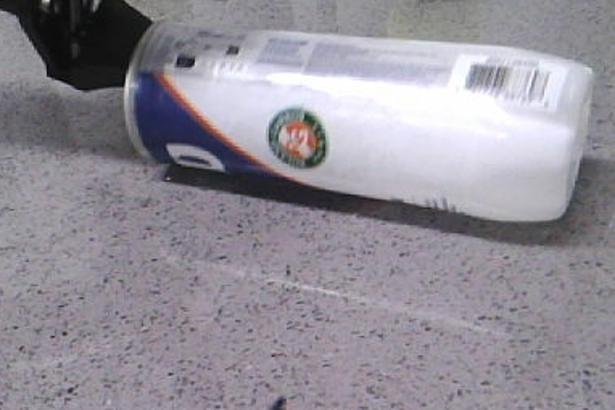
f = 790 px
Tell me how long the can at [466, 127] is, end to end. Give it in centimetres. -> Approx. 20.7 cm
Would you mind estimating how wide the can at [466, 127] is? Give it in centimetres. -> Approx. 6.9 cm
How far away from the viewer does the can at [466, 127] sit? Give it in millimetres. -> Approx. 323 mm
